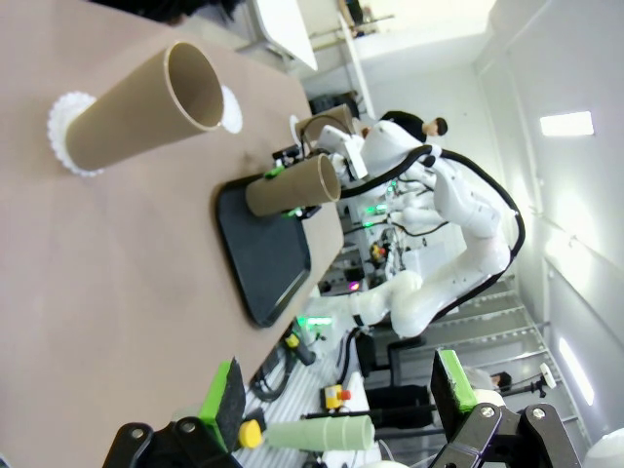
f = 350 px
how far away is pixel (30, 191) from the camera in this shot
Answer: It's roughly 0.25 m from the lens.
how far away is pixel (547, 412) from the camera in this shot
Answer: It's roughly 0.08 m from the lens.
how far away is pixel (82, 246) from the camera in this shot
Answer: It's roughly 0.31 m from the lens.
how far away is pixel (508, 298) from the camera in this shot
Answer: It's roughly 4.95 m from the lens.
how far away is pixel (563, 258) from the camera in this shot
Answer: It's roughly 3.35 m from the lens.
how far away is pixel (439, 24) from the camera in this shot
Answer: It's roughly 3.44 m from the lens.
Judge whether pixel (590, 247) lies more than 1 m away from the camera. Write 1 for yes and 0 for no.
Answer: 1
